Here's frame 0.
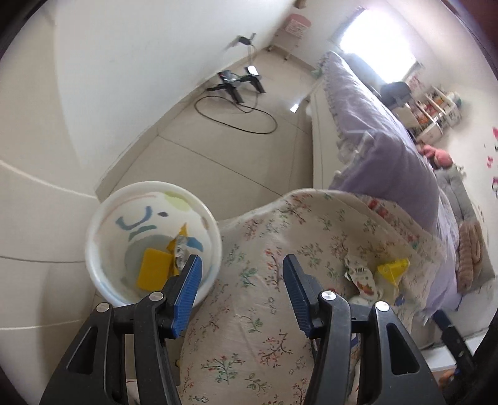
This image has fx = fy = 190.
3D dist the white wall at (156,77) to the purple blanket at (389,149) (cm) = 64.1
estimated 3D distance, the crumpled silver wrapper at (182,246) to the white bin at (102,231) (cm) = 14.5
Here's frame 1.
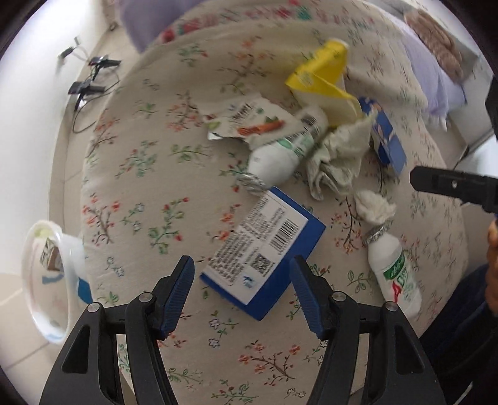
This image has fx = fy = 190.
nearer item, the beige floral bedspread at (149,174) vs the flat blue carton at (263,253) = flat blue carton
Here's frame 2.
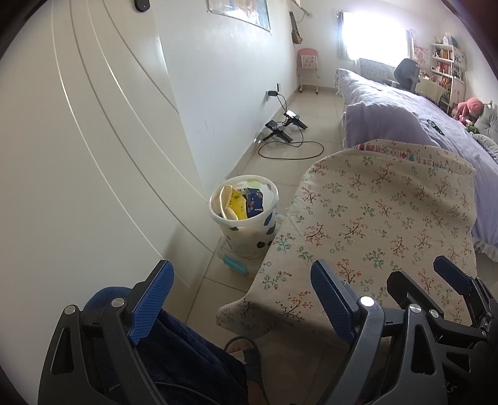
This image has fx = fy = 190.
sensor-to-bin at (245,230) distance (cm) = 46.7
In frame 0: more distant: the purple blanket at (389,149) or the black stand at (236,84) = black stand
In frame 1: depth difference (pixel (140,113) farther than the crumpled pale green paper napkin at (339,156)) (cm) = 4.2
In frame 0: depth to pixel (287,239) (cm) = 29.6
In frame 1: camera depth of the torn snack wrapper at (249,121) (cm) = 17.9
